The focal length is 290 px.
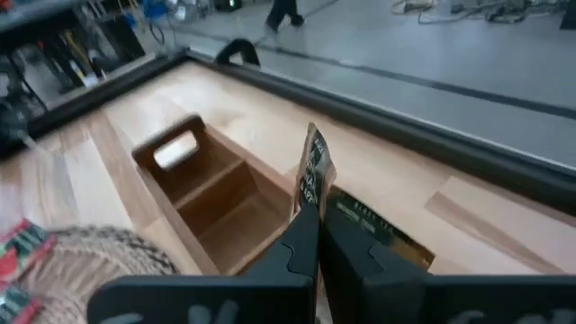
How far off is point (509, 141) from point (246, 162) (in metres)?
1.521

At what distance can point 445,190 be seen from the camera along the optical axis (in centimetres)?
22.2

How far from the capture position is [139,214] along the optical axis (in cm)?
28.8

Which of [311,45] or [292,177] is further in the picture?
[311,45]

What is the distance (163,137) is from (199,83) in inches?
10.56

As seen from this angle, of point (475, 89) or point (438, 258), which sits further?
point (475, 89)

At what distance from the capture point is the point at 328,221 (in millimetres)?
90

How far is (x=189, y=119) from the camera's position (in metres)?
0.272

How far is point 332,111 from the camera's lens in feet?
1.060

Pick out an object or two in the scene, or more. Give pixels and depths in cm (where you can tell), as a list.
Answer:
- tray (209, 200): 22.6 cm
- pale sachet (314, 175)

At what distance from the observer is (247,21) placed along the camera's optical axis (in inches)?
150.52

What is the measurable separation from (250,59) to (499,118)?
1.467 m

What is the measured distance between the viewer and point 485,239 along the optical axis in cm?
18.7

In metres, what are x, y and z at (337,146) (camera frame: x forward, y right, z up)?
(0.291, 0.048, 0.016)

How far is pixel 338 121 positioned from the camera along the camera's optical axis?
32.1cm

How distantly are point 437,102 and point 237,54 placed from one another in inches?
59.32

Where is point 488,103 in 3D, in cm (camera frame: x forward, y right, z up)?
(155.9, 106.9, 31.6)

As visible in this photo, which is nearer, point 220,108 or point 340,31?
point 220,108
